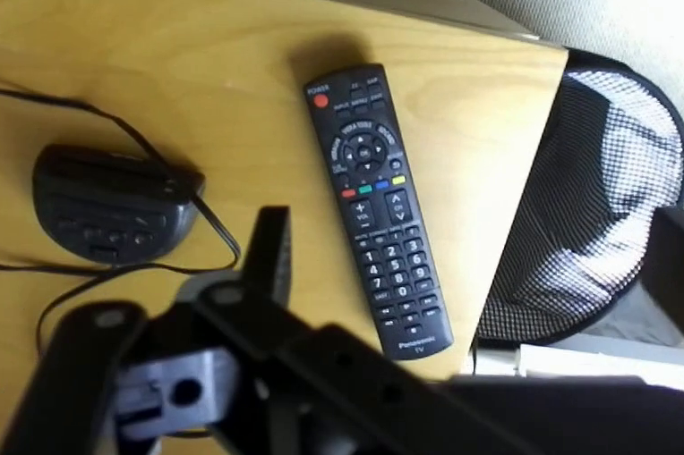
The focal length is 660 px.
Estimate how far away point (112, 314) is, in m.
0.11
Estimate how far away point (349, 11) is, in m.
0.39
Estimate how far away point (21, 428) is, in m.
0.08
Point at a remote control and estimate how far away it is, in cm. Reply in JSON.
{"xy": [379, 211], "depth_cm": 41.4}
